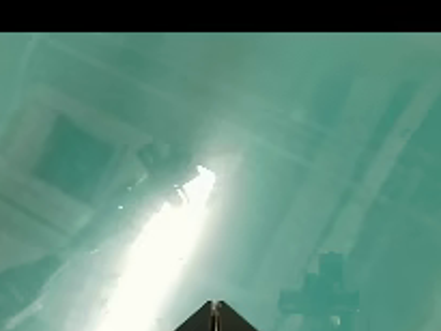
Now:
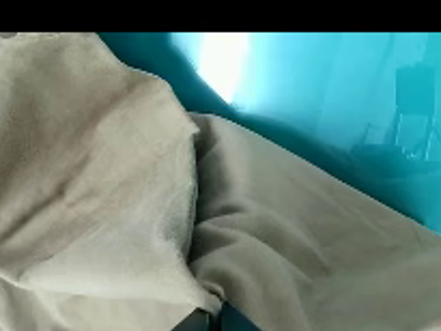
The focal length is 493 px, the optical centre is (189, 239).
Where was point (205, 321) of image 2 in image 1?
on the gripper
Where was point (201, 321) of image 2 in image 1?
on the gripper
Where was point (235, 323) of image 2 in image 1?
on the gripper
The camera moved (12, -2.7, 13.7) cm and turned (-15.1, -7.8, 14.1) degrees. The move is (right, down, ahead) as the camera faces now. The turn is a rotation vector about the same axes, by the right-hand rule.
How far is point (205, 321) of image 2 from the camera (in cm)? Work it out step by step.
In image 1: it moves with the camera, so can't triangulate
Estimated depth ≈ 14.6 cm
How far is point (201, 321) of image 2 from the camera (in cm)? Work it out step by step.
In image 1: it moves with the camera, so can't triangulate
Estimated depth ≈ 14.6 cm
